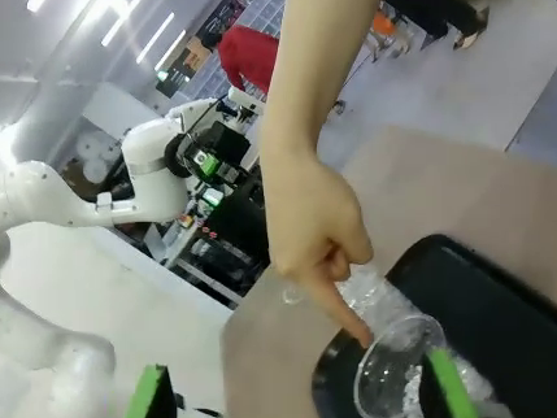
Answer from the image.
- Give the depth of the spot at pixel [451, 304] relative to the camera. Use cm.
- 51.1 cm
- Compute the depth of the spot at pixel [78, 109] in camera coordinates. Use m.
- 4.705 m
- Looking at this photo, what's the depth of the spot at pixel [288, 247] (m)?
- 0.372 m
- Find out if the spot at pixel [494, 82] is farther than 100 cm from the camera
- Yes
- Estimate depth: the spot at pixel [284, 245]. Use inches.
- 14.7 in
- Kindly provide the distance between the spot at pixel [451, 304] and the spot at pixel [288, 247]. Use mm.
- 248 mm
